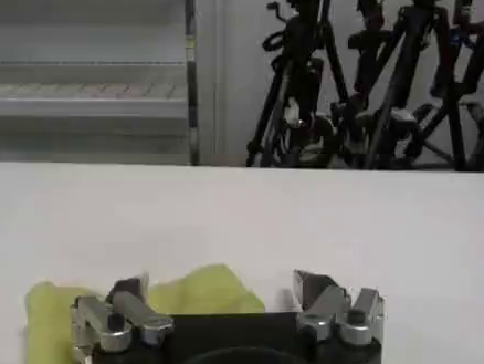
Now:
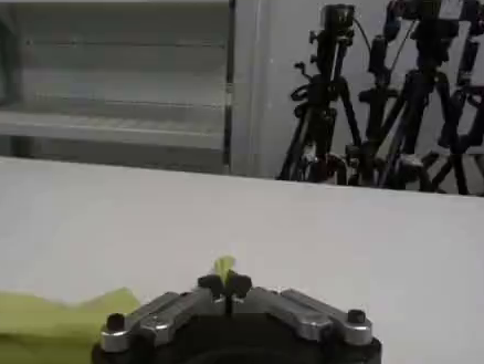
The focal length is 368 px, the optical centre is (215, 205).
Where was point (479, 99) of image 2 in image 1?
[475, 38]
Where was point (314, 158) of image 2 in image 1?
[297, 121]
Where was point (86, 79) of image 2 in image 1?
[11, 36]
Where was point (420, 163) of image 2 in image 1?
[412, 117]
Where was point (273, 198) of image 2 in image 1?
[278, 201]
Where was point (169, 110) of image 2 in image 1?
[118, 70]
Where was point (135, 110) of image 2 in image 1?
[76, 72]
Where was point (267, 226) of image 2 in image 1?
[282, 257]
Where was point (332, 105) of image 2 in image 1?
[317, 55]
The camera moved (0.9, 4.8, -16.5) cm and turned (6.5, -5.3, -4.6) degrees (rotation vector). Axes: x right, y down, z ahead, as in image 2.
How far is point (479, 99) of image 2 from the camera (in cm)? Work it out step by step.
Match in image 1: (475, 38)
Lens distortion: small
Without the rotation = (475, 38) rotated by (-6.5, 5.3, 4.6) degrees = (529, 99)
Parallax in x = 529 − 479 = 50 px
Pixels from centre = 529 − 215 = 314 px
Depth = (focal length × move right − pixels from centre × move ahead) / parallax = (368 × 0.9 − 314 × (-16.5)) / 50 = (331.2 − (-5181)) / 50 = 5512.2 / 50 = 110.2 cm
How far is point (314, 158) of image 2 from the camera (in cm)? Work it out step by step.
Match in image 1: (297, 121)
Lens distortion: small
Without the rotation = (297, 121) rotated by (-6.5, 5.3, 4.6) degrees = (337, 171)
Parallax in x = 337 − 314 = 23 px
Pixels from centre = 337 − 215 = 122 px
Depth = (focal length × move right − pixels from centre × move ahead) / parallax = (368 × 0.9 − 122 × (-16.5)) / 23 = (331.2 − (-2013)) / 23 = 2344.2 / 23 = 101.9 cm
